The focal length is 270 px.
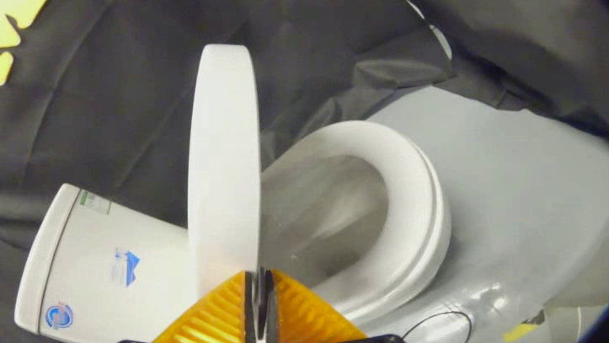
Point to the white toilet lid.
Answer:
(222,154)

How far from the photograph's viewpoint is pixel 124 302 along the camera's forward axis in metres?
0.32

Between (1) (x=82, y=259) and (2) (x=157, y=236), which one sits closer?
(1) (x=82, y=259)

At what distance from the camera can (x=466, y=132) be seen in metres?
0.77

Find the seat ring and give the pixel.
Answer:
[416,212]

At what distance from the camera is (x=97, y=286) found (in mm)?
300

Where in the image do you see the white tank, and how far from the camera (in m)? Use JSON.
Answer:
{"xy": [105, 271], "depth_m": 0.335}

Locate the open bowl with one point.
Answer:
[329, 217]

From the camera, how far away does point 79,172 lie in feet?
2.55

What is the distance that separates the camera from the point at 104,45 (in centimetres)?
57.1

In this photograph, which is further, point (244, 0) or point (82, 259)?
point (244, 0)

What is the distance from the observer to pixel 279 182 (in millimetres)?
484

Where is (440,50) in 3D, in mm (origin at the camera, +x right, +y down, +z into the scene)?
(573, -534, 880)

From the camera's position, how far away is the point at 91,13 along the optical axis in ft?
1.53

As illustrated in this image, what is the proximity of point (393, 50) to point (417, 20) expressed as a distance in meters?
0.19

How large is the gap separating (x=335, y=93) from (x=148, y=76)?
2.435ft

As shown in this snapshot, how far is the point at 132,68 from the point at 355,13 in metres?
0.79

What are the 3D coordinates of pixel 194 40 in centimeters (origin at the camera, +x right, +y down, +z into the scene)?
(-33.7, -49.1, 72.5)

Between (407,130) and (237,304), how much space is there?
38.59 inches

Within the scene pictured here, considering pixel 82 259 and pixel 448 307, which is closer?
pixel 82 259

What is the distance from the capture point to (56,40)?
45.0 centimetres
